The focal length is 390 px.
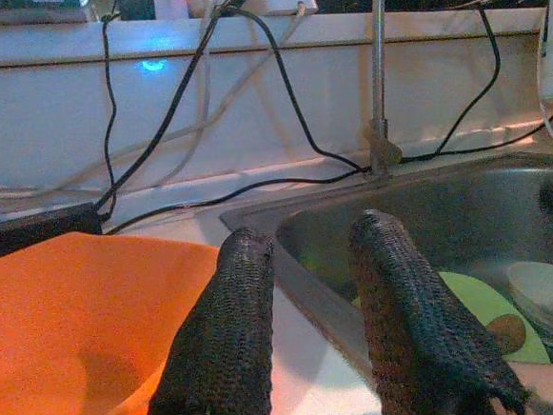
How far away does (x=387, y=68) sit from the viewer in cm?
60.7

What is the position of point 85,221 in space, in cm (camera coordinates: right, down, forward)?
(-21.7, 1.6, 43.9)

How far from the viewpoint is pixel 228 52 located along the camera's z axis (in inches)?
19.72

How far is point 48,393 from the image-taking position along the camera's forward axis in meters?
0.21

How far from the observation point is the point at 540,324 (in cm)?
44.8

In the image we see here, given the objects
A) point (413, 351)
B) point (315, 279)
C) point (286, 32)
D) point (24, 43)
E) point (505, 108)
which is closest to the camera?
point (413, 351)

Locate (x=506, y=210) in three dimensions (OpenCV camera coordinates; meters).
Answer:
(0.359, 0.006, 0.591)

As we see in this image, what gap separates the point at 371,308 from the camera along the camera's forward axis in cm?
8.4

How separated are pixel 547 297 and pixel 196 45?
0.55 m

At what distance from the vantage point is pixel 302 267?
1.049 feet

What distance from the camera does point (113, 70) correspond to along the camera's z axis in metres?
0.45

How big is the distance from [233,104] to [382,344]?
1.585 ft

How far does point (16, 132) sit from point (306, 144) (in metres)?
0.37

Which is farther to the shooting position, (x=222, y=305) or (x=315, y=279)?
(x=315, y=279)

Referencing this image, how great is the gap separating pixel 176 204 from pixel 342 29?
0.33 meters

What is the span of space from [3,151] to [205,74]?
9.70 inches

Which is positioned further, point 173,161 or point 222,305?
point 173,161

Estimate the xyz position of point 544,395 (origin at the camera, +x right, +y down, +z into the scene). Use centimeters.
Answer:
(11.8, 8.3, 16.4)

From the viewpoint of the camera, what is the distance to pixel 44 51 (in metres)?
0.42

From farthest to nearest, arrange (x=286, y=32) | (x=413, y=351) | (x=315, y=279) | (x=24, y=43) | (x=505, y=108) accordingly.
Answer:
(x=505, y=108), (x=286, y=32), (x=24, y=43), (x=315, y=279), (x=413, y=351)

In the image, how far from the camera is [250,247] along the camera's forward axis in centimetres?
9.2

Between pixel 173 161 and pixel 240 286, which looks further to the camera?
pixel 173 161

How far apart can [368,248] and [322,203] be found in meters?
0.42
